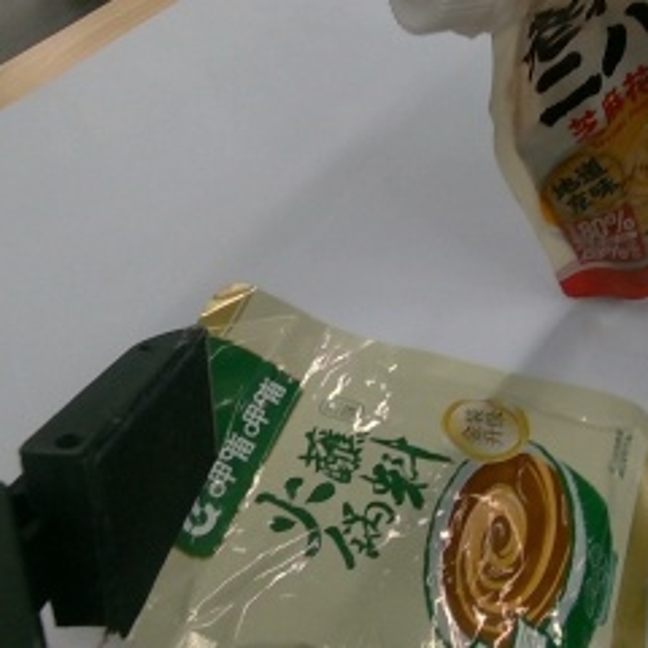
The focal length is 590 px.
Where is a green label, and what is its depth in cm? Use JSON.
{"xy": [255, 387], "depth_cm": 21.8}
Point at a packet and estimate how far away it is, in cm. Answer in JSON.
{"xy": [427, 506], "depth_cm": 18.3}
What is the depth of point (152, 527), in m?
0.076
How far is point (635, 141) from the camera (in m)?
0.176
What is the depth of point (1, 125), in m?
0.343
